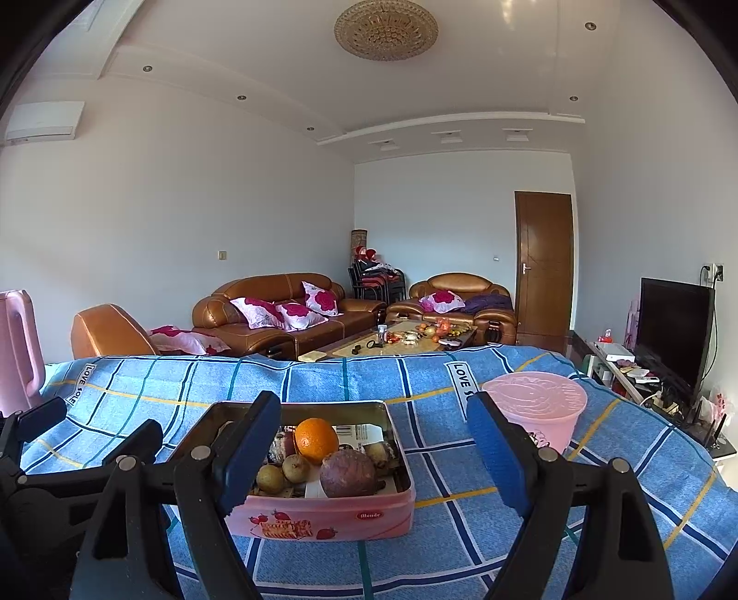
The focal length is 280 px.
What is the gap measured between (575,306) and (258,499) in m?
4.404

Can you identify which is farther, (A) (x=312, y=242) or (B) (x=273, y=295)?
(A) (x=312, y=242)

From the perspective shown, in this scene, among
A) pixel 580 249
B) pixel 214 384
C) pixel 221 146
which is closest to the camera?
pixel 214 384

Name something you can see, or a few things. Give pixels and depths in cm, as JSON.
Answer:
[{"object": "round pink plastic tub", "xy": [535, 409], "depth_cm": 19.7}, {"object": "rectangular pink biscuit tin", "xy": [323, 513], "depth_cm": 15.3}, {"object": "round purple fruit", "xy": [348, 473], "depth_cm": 18.7}]

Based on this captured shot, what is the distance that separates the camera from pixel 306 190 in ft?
11.426

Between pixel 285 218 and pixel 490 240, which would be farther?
pixel 490 240

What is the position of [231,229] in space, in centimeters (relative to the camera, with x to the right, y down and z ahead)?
(-144.5, -90.6, 255.7)

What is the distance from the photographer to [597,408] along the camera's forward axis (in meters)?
0.225

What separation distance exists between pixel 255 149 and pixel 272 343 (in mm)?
2300

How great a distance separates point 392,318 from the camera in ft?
11.211

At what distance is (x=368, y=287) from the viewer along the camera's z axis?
397.9cm

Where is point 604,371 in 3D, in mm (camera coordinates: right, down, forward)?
(1503, 347, 1348)

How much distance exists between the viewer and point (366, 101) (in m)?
2.556

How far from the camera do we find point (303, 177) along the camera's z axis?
341.6 centimetres

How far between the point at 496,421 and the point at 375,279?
151.91 inches

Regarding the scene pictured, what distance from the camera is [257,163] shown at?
2699mm

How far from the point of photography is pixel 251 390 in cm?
33.9

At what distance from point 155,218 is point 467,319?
3.222 meters
